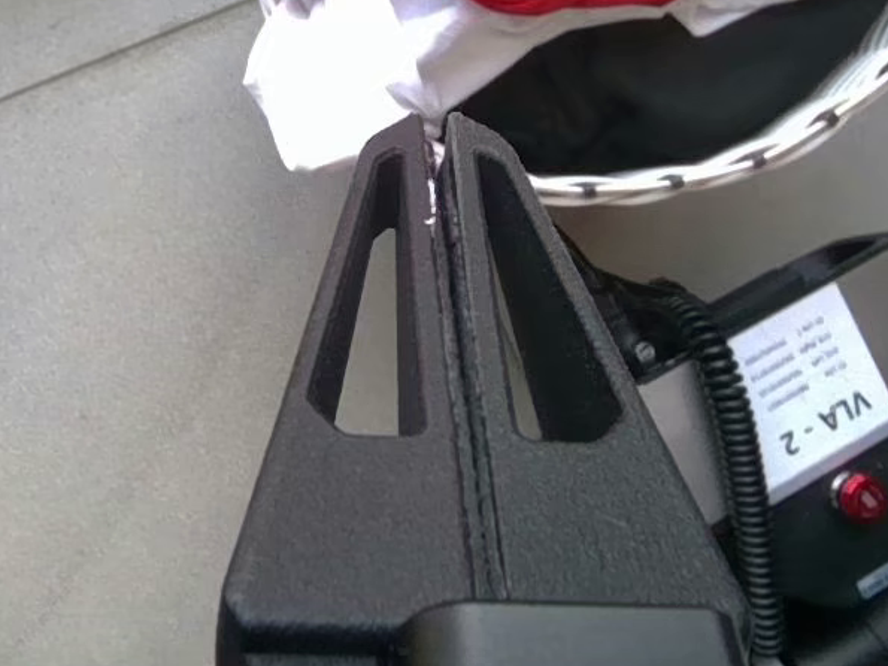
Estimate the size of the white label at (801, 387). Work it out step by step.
Real size ≈ 9.6 cm
Endpoints: (767, 319), (839, 463)
Size in the image = √((839 − 767)² + (463 − 319)²) = 161 px
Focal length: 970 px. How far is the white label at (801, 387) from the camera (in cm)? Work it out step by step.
Distance = focal length × real size ÷ size in the image = 970 × 9.6 ÷ 161 = 57.8 cm
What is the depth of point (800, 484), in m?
0.56
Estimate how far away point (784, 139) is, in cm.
47.6
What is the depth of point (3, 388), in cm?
75.1
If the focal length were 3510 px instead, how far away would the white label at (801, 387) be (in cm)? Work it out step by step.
Distance = focal length × real size ÷ size in the image = 3510 × 9.6 ÷ 161 = 209.3 cm
